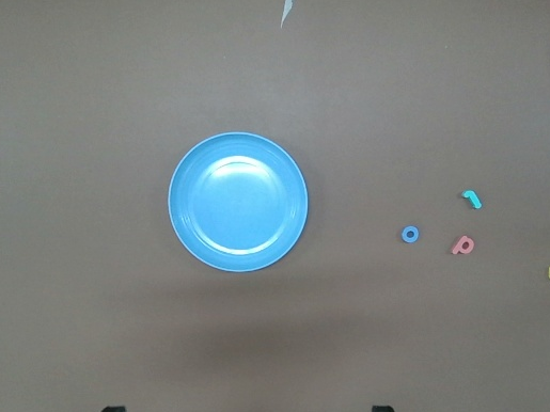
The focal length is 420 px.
Find the true width of the blue plate. Answer in inches. Return JSON.
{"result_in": 7.7}
